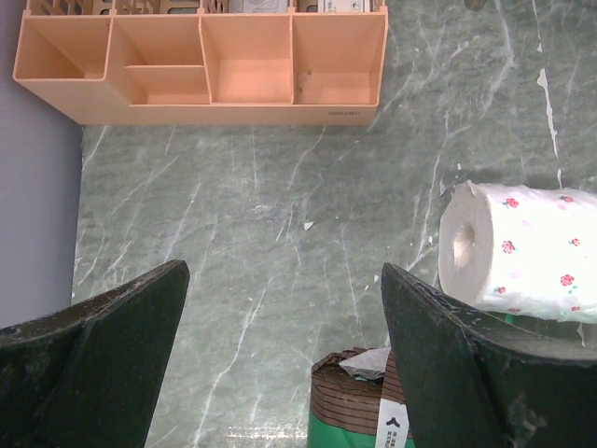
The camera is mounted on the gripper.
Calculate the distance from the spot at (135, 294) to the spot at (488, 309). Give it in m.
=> approximately 0.270m
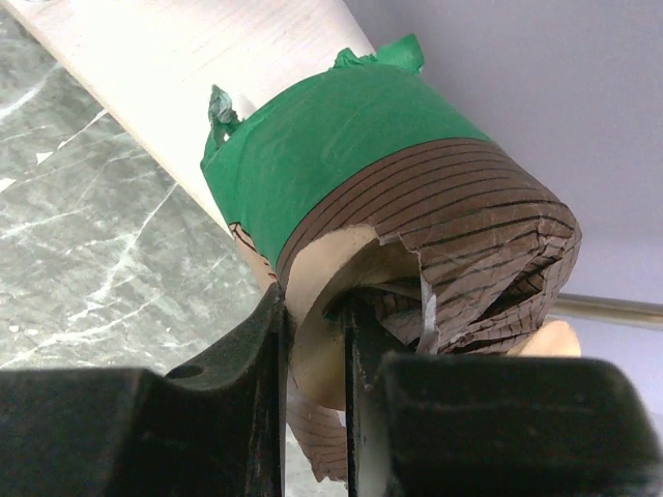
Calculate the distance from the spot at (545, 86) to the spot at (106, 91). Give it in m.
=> approximately 0.318m
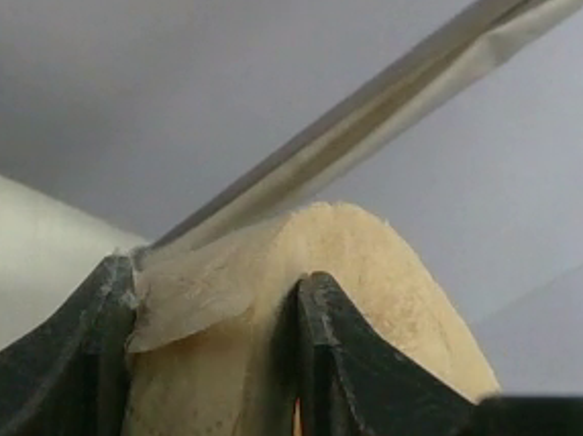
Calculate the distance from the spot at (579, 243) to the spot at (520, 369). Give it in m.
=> approximately 0.088m
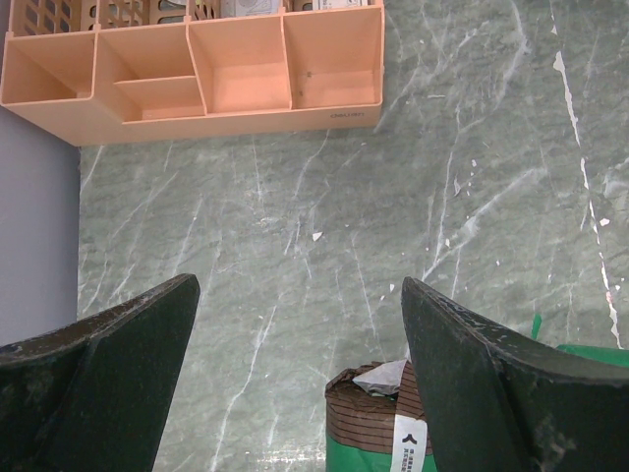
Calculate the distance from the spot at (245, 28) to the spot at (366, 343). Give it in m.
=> approximately 0.296m
